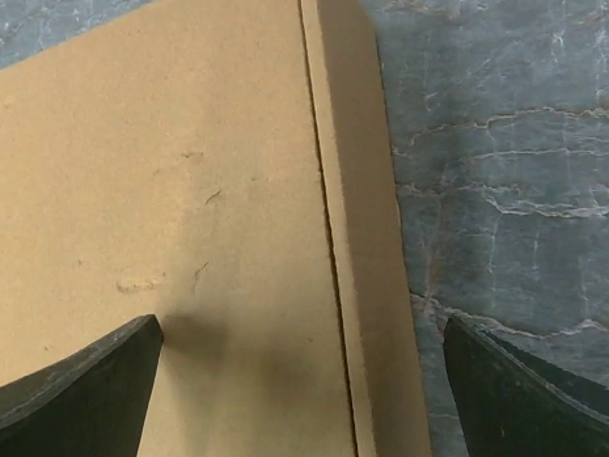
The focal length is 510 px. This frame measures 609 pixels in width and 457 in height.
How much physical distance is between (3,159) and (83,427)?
0.127 meters

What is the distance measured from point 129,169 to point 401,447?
0.379 feet

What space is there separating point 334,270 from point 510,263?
0.234 feet

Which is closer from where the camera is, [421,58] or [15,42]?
[421,58]

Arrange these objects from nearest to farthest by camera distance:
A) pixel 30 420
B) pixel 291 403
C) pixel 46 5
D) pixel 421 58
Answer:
1. pixel 30 420
2. pixel 291 403
3. pixel 421 58
4. pixel 46 5

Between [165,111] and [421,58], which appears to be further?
[421,58]

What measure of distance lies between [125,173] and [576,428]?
0.450ft

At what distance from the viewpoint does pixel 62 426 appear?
8.8 centimetres

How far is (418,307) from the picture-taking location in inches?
7.00

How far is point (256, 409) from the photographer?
13.3cm

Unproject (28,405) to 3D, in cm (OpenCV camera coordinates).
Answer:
(-4.6, 2.9, 8.3)

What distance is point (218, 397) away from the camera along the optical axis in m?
0.139

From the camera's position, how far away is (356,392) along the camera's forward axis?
0.405ft

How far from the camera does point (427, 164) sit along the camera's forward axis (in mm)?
182

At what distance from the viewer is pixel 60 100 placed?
175 millimetres

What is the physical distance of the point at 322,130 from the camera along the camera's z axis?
13.4 cm

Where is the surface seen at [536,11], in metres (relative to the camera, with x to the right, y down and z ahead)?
(0.076, -0.072, 0.171)

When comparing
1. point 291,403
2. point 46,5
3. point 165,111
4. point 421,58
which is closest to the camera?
point 291,403

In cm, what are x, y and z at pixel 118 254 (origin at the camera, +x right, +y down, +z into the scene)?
(-5.8, 0.8, 15.8)

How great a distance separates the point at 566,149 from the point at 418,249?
57 mm

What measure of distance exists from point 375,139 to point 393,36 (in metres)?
0.048

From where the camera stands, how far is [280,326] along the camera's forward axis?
0.435ft

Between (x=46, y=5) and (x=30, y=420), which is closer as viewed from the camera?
(x=30, y=420)
